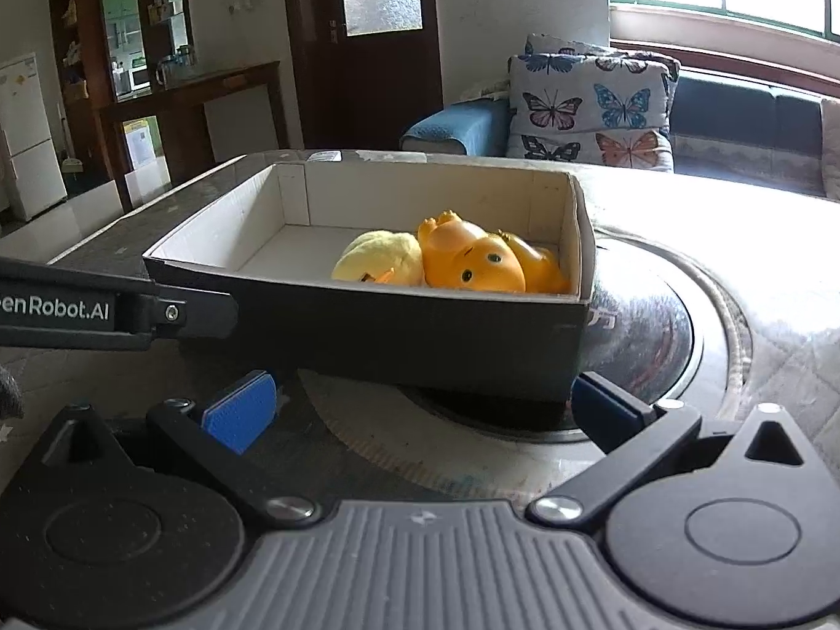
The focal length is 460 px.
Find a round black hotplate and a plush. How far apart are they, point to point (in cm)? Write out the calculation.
Round black hotplate: at (657, 331), depth: about 28.8 cm
Plush: at (384, 257), depth: about 27.2 cm
Difference in the image plane: about 19.3 cm
Depth difference = 28.8 - 27.2 = 1.6 cm
Straight-line distance = sqrt(difference in the image plane^2 + depth difference^2) = sqrt(19.3^2 + 1.6^2) = 19.4 cm
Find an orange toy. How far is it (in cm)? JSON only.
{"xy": [479, 260], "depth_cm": 24.9}
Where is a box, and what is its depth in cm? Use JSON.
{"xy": [374, 325], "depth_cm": 23.8}
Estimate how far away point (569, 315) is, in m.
0.210
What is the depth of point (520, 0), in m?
1.720
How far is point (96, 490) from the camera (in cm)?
5.0
